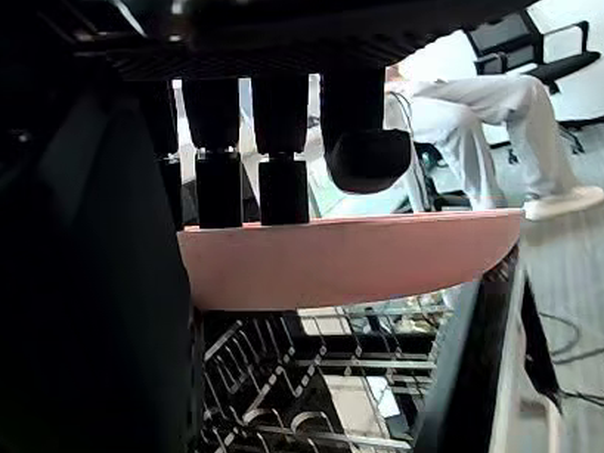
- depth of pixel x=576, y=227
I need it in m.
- About 1.720 metres.
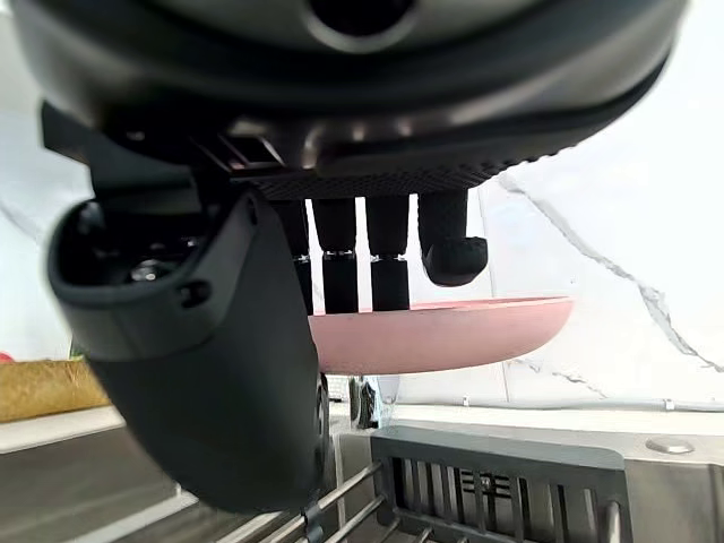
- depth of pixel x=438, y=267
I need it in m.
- About 0.118 metres.
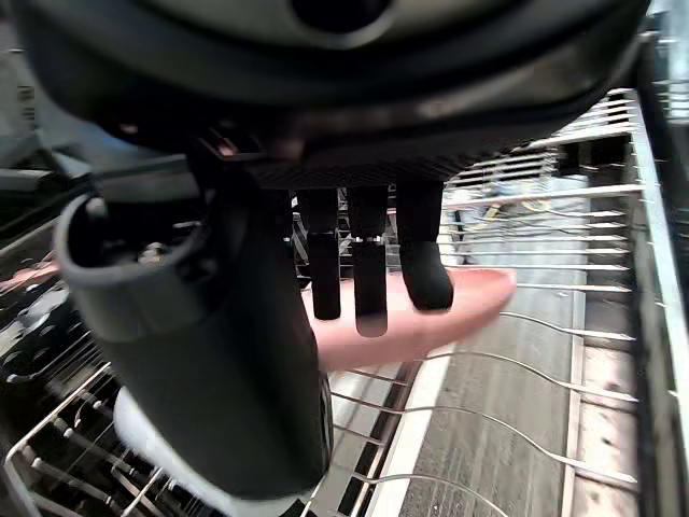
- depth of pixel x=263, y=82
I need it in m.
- About 0.043 metres.
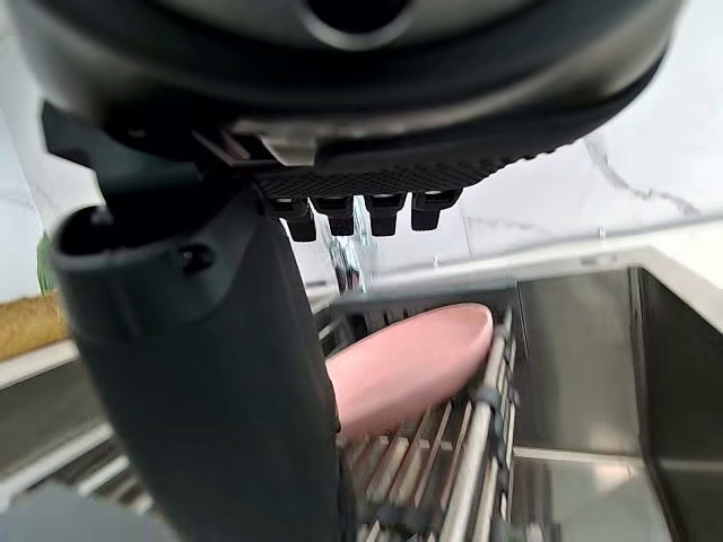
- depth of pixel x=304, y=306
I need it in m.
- About 0.069 metres.
